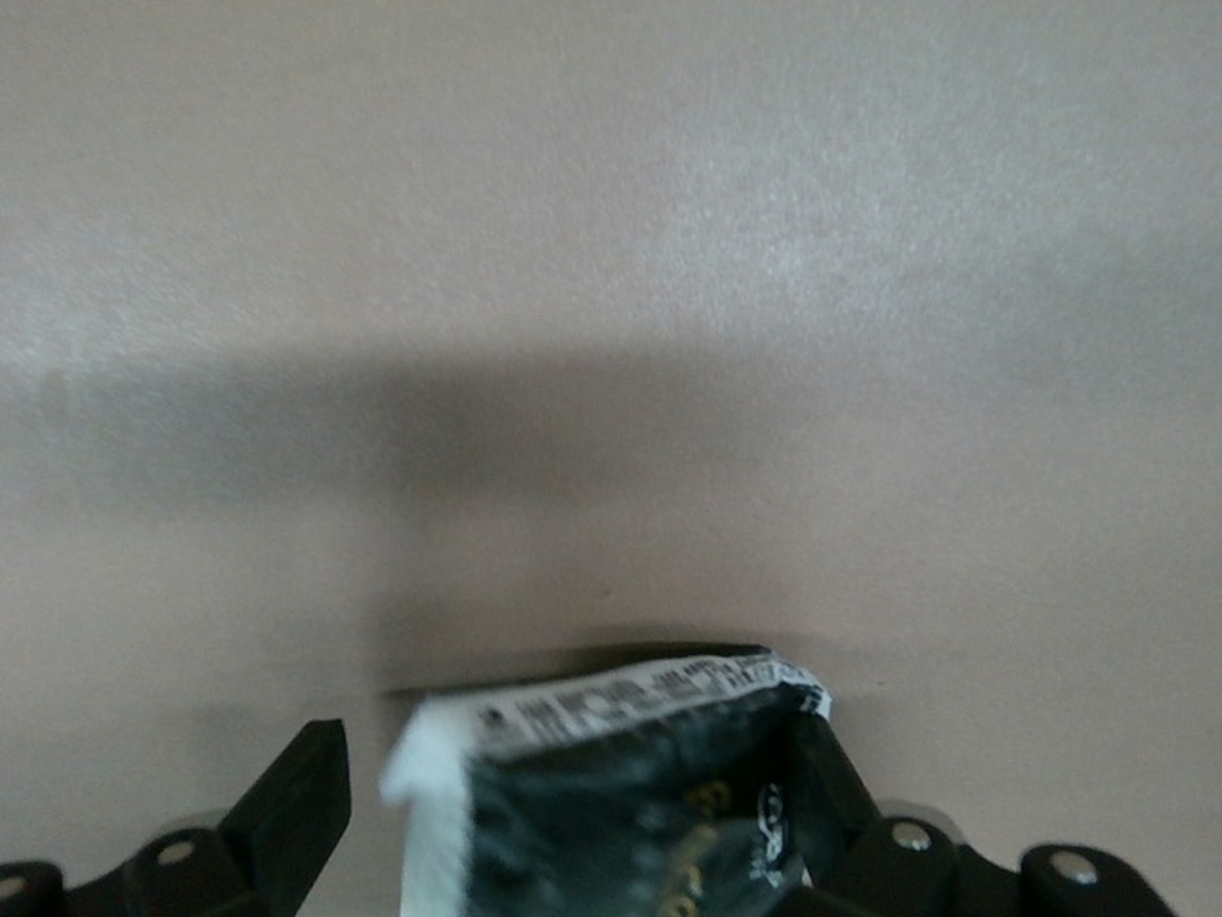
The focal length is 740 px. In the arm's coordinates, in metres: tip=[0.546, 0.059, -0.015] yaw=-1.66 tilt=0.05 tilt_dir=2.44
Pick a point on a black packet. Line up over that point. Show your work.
Black packet: pixel (621, 791)
Spot straight below the gripper: (567, 730)
Gap right in the picture ≈ 0.012 m
Gap up in the picture ≈ 0.009 m (measured in the arm's xy plane; from this camera angle, the point appears below the landing spot)
Picture right, in the arm's axes = (cos(yaw), sin(yaw)) = (cos(-1.66), sin(-1.66)) = (-0.089, -0.996)
Picture up, in the arm's axes = (-sin(yaw), cos(yaw)) = (0.996, -0.089)
Move = gap right × picture right + gap up × picture up = 0.012 × (-0.089, -0.996) + 0.009 × (0.996, -0.089) = (0.008, -0.013) m
New position = tip + move = (0.546, 0.059) + (0.008, -0.013) = (0.554, 0.046) m
Length of the move = √(0.008² + (-0.013)²) = 0.015 m
Lined up before the move (within 0.02 m)? 0.015 < 0.02, so yes
